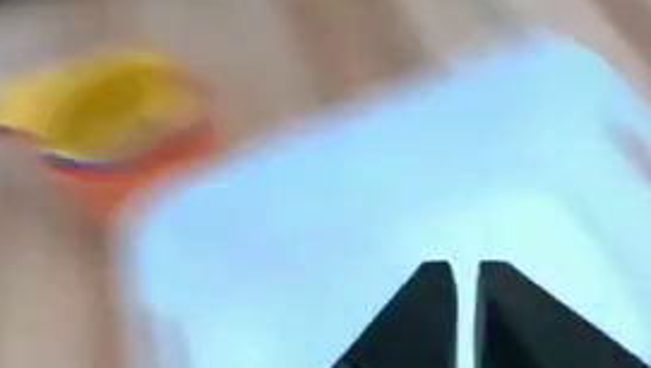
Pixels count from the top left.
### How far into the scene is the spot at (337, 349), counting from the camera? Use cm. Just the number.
33.7

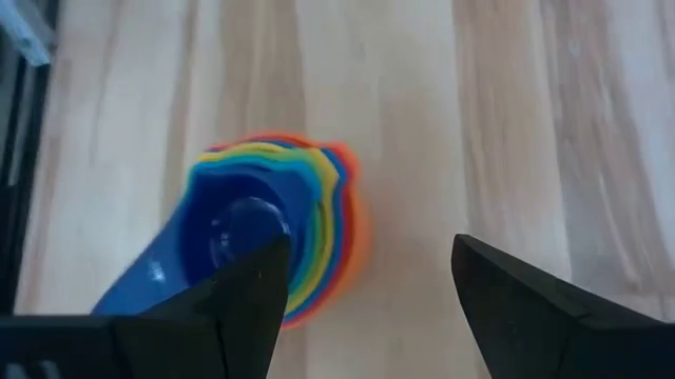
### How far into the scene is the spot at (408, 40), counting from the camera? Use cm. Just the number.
19.8

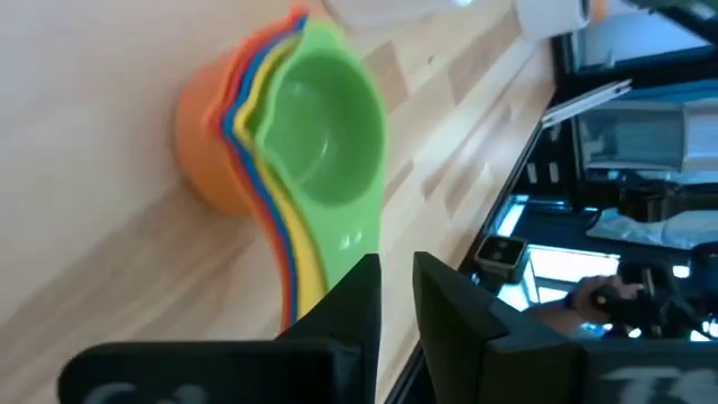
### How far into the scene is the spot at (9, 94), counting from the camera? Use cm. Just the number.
12.8

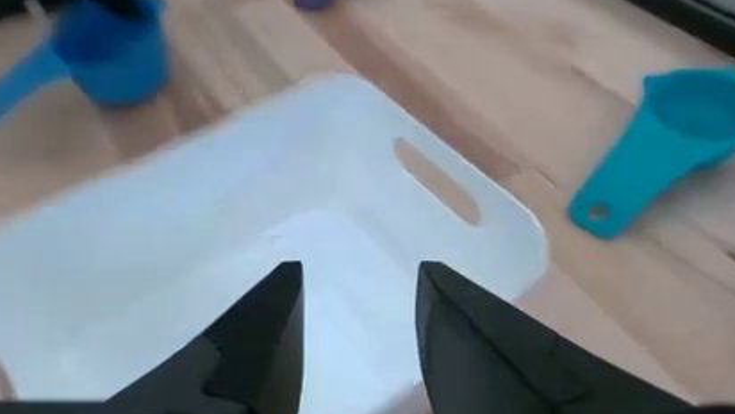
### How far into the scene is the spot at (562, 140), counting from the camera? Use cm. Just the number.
36.9

